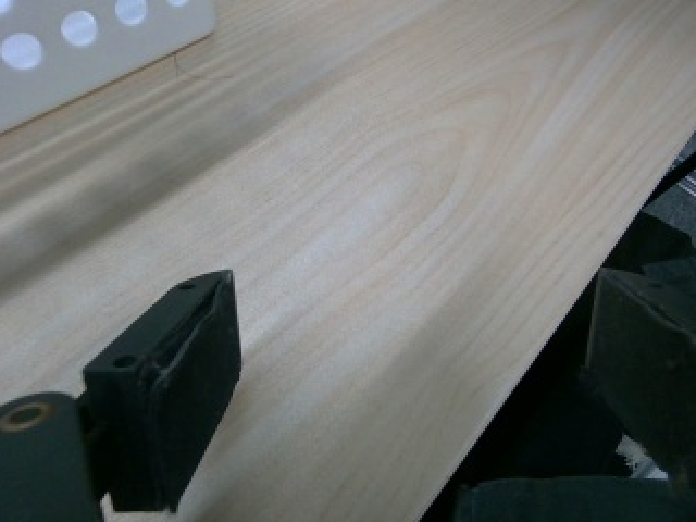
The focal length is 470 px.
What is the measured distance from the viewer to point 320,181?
14.2cm

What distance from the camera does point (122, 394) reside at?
6.2cm

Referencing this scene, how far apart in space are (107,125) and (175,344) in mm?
97

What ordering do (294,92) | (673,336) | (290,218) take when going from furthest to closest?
1. (294,92)
2. (290,218)
3. (673,336)

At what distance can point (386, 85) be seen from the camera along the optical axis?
16.4cm

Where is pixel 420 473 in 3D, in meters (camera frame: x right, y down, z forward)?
(0.017, 0.049, 0.108)

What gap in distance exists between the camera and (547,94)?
173 millimetres

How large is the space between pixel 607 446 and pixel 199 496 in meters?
0.172

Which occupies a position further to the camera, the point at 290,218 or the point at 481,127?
the point at 481,127

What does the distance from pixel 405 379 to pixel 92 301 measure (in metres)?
0.078

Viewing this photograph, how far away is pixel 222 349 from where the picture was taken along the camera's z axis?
0.284 ft

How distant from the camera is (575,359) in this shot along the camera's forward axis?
0.675ft

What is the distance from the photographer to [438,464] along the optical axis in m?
0.110

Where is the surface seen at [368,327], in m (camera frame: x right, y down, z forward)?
(0.006, 0.017, 0.123)

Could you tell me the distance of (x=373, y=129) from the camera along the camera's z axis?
154mm

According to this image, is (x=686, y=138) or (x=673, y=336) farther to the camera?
(x=686, y=138)

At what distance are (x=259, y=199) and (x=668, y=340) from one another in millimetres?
104
